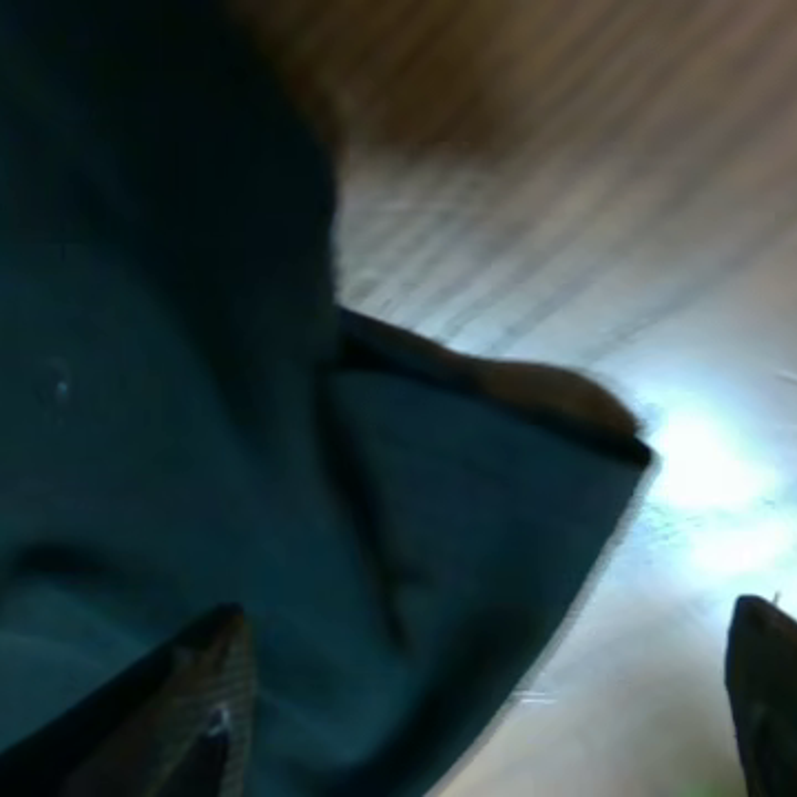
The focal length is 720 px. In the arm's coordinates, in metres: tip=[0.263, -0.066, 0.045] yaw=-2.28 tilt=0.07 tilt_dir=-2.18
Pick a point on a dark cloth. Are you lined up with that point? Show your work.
Dark cloth: at (109, 443)
Going straight down, the gripper lands at: (465, 448)
Offset right in the image ~ -0.071 m
Offset up in the image ~ 0.003 m
Image right, in the arm's axes = (cos(yaw), sin(yaw)) = (cos(-2.28), sin(-2.28)) = (-0.651, -0.759)
Image up, in the arm's axes = (-sin(yaw), cos(yaw)) = (0.759, -0.651)
Move = offset right * image right + offset up * image up = -0.071 * (-0.651, -0.759) + 0.003 * (0.759, -0.651) = (0.048, 0.052) m
New position = tip + move = (0.263, -0.066) + (0.048, 0.052) = (0.311, -0.014) m
Length of the move = sqrt(0.048**2 + 0.052**2) = 0.071 m
Lined up (within 0.02 m)? 0.071 >= 0.02, so no
